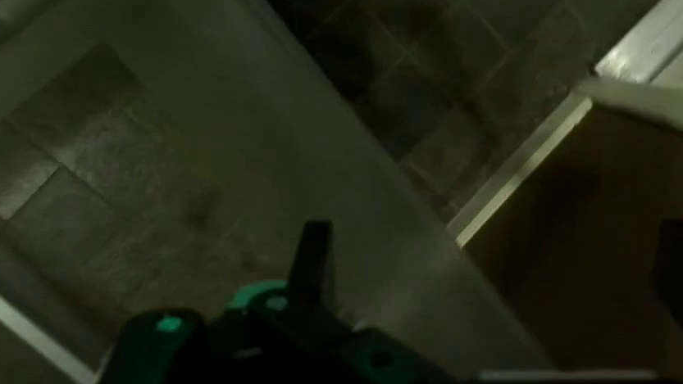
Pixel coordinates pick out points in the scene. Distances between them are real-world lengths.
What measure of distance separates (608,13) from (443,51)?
1.164 feet

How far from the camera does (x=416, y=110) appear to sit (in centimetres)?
120.4

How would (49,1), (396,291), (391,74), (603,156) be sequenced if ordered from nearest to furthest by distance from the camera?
(49,1)
(396,291)
(603,156)
(391,74)

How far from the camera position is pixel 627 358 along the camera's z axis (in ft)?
2.307

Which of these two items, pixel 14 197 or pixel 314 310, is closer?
pixel 314 310

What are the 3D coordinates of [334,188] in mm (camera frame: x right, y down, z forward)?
(-5, -3, 453)

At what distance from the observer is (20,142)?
1.162m

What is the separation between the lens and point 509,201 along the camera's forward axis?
47.27 inches

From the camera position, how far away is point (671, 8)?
45.96 inches

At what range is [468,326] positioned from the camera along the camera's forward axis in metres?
0.496

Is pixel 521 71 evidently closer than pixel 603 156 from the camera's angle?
No

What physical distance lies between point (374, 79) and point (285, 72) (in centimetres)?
77.1

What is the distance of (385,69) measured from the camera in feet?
3.848

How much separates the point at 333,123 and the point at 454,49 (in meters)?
0.807

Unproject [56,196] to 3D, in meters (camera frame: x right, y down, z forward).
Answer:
(-0.543, 0.009, 1.199)

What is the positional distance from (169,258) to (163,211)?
0.102 meters

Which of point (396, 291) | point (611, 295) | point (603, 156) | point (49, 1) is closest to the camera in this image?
point (49, 1)

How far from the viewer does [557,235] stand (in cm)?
98.2

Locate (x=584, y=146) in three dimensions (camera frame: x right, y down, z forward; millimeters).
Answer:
(454, -86, 1092)

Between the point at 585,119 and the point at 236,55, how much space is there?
916mm

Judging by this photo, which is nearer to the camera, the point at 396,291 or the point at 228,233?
the point at 396,291

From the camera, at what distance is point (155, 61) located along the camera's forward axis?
418 mm

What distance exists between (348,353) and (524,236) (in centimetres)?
103.4
